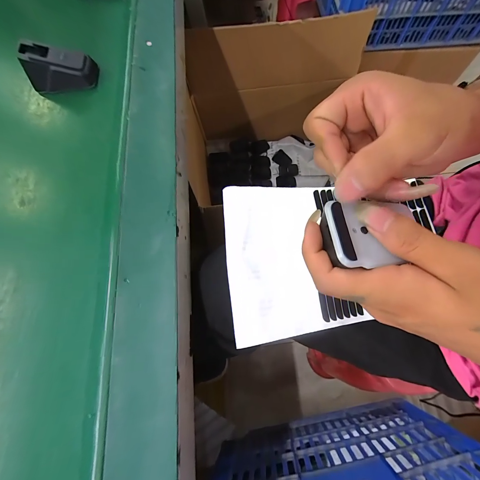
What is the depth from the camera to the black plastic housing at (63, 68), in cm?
30.0
